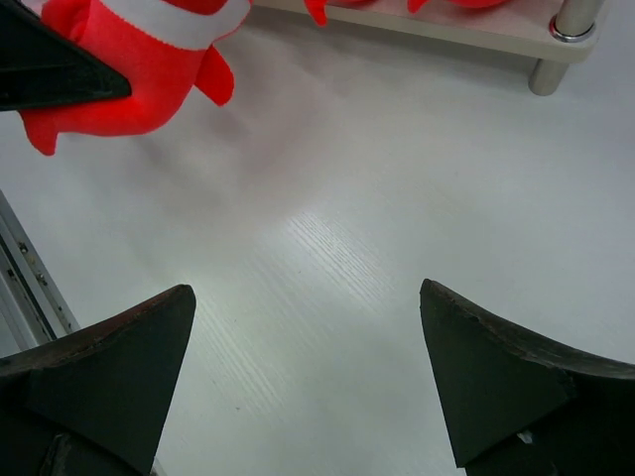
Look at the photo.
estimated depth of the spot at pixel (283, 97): 40cm
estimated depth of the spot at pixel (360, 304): 32cm
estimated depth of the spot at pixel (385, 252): 33cm
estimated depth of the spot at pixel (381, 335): 31cm
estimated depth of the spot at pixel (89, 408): 8cm
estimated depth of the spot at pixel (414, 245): 33cm
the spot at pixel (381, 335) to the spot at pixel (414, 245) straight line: 8cm
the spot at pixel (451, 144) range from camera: 35cm
